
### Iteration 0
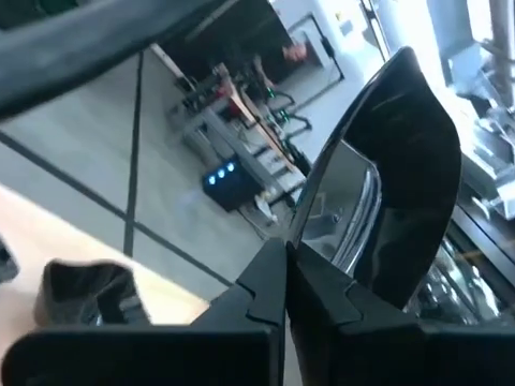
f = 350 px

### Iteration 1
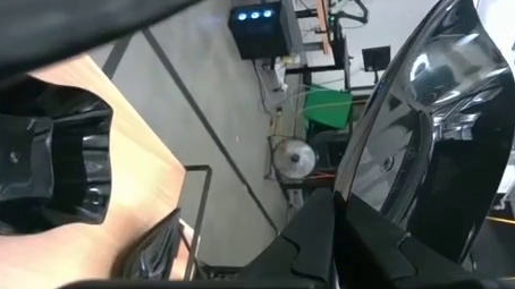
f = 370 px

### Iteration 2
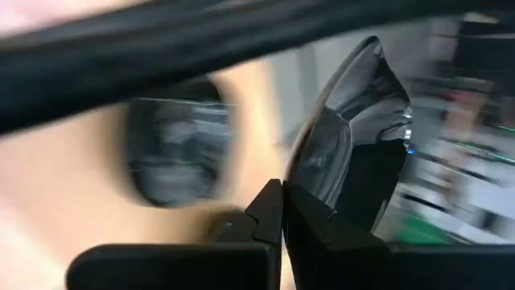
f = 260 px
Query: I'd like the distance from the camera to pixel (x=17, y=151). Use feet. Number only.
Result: 0.8
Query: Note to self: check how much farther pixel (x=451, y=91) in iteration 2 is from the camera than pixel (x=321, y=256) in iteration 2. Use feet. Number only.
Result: 9.8
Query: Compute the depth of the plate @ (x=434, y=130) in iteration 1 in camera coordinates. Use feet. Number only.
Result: 0.4
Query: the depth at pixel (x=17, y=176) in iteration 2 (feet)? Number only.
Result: 0.8
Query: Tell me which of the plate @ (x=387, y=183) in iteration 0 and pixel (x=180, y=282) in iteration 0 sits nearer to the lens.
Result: plate @ (x=387, y=183) in iteration 0
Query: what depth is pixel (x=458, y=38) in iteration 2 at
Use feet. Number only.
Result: 9.7
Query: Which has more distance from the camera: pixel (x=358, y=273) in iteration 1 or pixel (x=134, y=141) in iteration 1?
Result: pixel (x=134, y=141) in iteration 1
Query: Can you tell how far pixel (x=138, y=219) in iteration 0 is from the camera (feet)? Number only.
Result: 7.8
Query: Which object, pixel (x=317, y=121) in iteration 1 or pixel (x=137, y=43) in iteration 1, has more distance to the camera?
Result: pixel (x=317, y=121) in iteration 1
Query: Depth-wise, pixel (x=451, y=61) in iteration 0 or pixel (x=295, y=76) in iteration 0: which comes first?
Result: pixel (x=451, y=61) in iteration 0
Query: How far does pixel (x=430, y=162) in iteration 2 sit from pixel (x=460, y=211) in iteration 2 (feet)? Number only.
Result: 2.3
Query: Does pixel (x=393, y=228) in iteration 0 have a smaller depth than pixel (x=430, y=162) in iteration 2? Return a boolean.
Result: true
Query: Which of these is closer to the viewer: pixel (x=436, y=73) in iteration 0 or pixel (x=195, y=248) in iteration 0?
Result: pixel (x=195, y=248) in iteration 0
